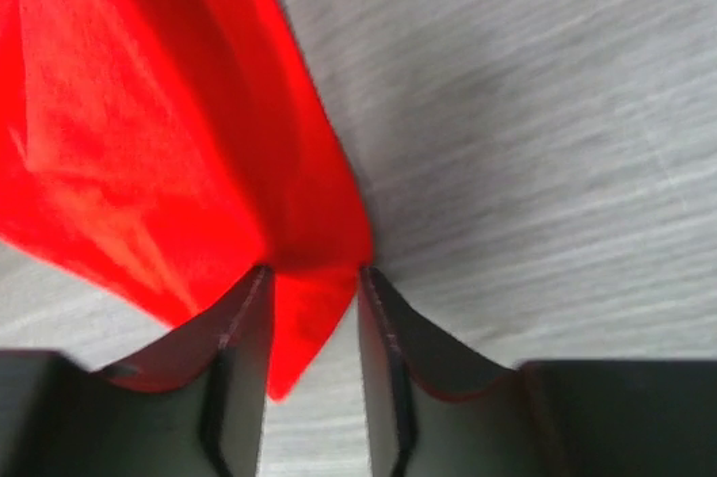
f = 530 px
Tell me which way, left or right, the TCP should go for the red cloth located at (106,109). left
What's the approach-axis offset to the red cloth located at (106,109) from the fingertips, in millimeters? 41
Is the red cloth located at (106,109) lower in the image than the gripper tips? no
